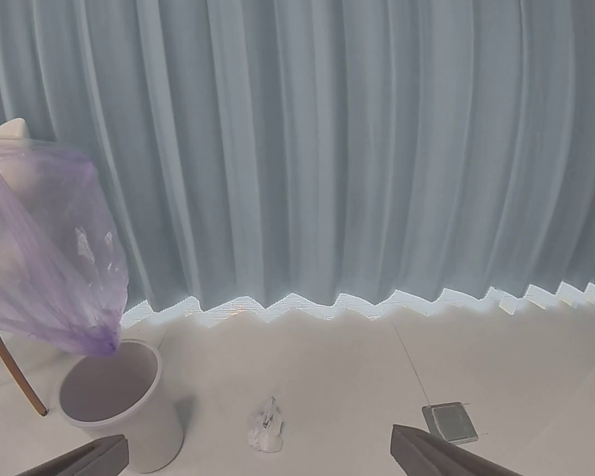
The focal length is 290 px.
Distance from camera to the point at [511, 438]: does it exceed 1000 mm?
no

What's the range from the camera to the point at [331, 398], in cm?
It's 57.8 cm away.

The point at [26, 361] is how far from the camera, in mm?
626 mm.

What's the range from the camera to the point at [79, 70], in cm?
Somewhere near 58.7 cm.

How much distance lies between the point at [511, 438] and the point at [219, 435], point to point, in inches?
Straight line: 25.4 in.

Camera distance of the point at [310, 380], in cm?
Maybe 62.7 cm.

